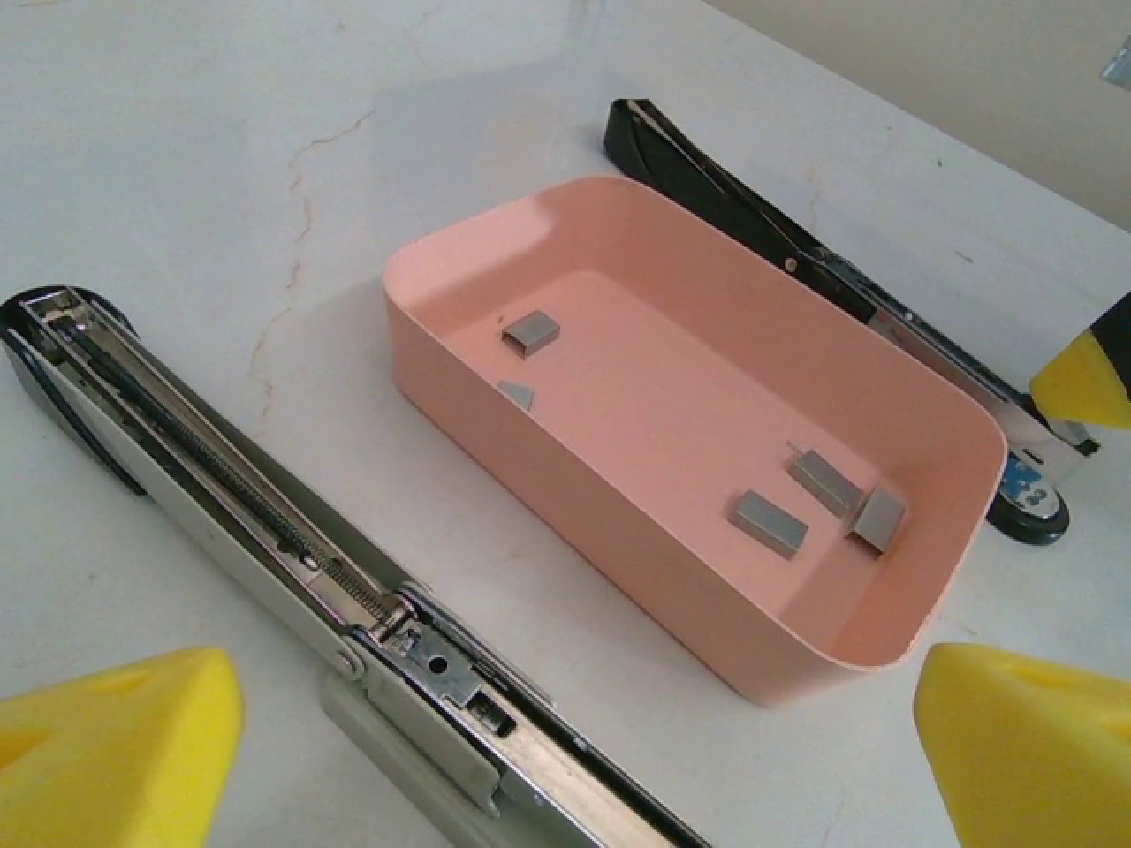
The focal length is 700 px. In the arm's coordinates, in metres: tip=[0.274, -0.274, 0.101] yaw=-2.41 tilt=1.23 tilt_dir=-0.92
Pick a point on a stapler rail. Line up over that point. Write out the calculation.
Stapler rail: pixel (469, 737)
Going straight down, the gripper lands at: (497, 823)
Gap right in the picture ≈ -0.008 m
Gap up in the picture ≈ 0.013 m
Picture right, in the arm's axes = (cos(yaw), sin(yaw)) = (cos(-2.41), sin(-2.41)) = (-0.744, -0.668)
Picture up, in the arm's axes = (-sin(yaw), cos(yaw)) = (0.668, -0.744)
Move = gap right × picture right + gap up × picture up = -0.008 × (-0.744, -0.668) + 0.013 × (0.668, -0.744) = (0.015, -0.004) m
Goal = tip + move = (0.274, -0.274) + (0.015, -0.004) = (0.289, -0.278) m
Length of the move = √(0.015² + (-0.004)²) = 0.016 m
Already lined up (within 0.02 m)? 0.016 < 0.02, so yes
